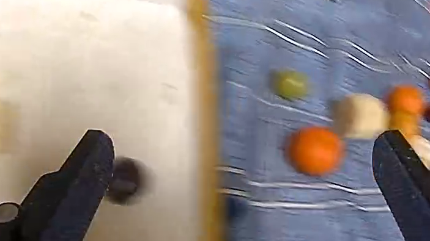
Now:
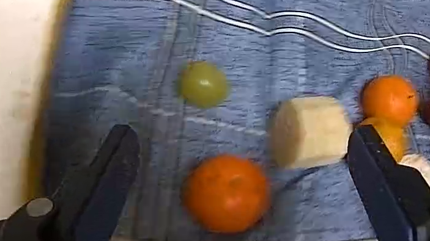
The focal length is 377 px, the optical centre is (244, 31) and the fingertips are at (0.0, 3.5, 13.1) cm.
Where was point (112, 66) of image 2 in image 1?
[230, 70]
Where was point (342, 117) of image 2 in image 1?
[381, 108]
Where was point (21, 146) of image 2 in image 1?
[181, 127]
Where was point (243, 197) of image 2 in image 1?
[324, 152]
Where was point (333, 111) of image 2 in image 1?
[376, 104]
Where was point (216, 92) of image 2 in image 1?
[298, 91]
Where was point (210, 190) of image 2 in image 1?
[303, 147]
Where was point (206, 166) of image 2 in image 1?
[298, 134]
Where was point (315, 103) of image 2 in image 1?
[365, 98]
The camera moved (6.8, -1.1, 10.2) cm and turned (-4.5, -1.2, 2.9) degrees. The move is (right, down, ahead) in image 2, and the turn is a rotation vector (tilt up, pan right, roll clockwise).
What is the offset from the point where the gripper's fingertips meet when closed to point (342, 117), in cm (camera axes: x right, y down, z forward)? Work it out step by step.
In image 1: (381, 108)
Lens distortion: too large to triangulate
Depth by eye ≈ 18.0 cm
Right of the camera ≈ 4.9 cm
Down from the camera ≈ 4.3 cm
From the fingertips = (right, down, depth) − fingertips = (4.9, 4.3, 18.0) − (0.0, 3.5, 13.1) = (4.9, 0.8, 4.9) cm
Is that point where the fingertips would close? no
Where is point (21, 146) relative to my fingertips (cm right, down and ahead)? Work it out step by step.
In image 1: (181, 127)
Lens distortion: too large to triangulate
Depth by eye ≈ 15.1 cm
Right of the camera ≈ -10.6 cm
Down from the camera ≈ 5.5 cm
From the fingertips = (right, down, depth) − fingertips = (-10.6, 5.5, 15.1) − (0.0, 3.5, 13.1) = (-10.6, 2.0, 2.0) cm
Is that point where the fingertips would close? no
